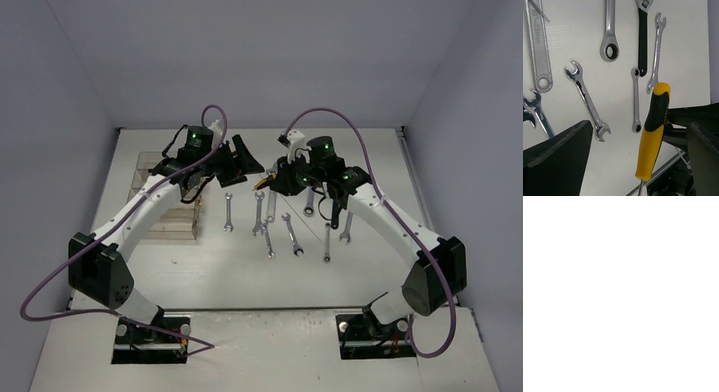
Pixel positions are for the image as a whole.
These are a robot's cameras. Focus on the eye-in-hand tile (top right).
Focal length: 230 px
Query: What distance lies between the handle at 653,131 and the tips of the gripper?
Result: 1.7 cm from the fingertips.
